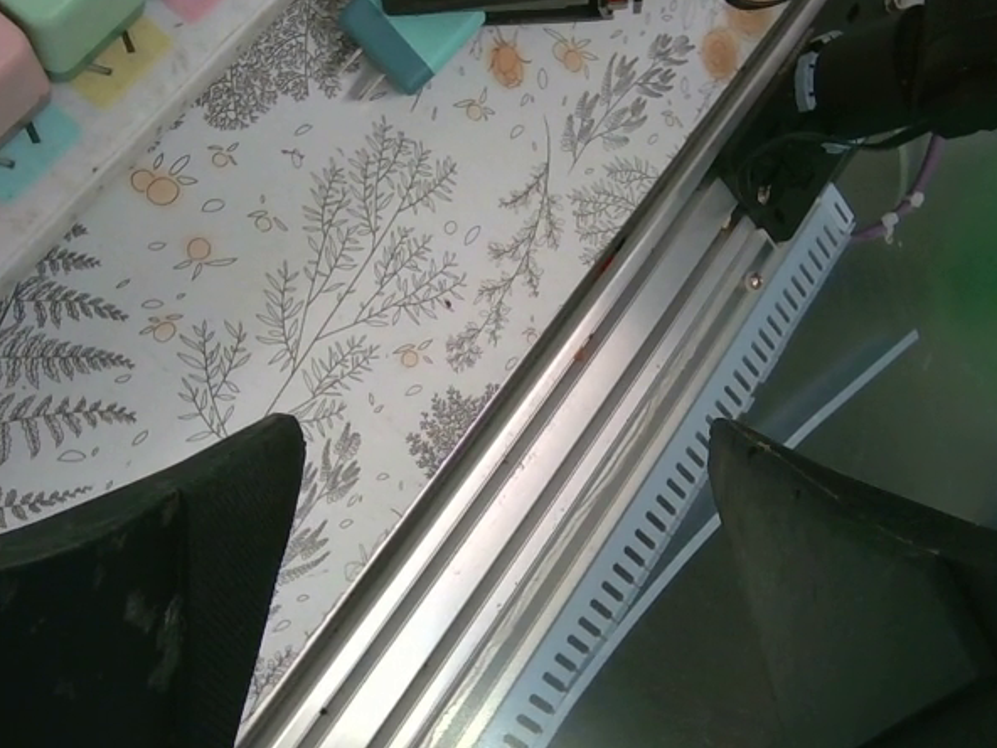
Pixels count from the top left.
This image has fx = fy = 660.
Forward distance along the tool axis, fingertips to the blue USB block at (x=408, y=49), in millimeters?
~177 millimeters.

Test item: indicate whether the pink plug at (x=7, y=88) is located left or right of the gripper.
Left.

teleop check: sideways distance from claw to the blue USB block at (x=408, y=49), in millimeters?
39 millimeters to the left.

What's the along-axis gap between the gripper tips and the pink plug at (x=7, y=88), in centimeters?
~7.7 centimeters.

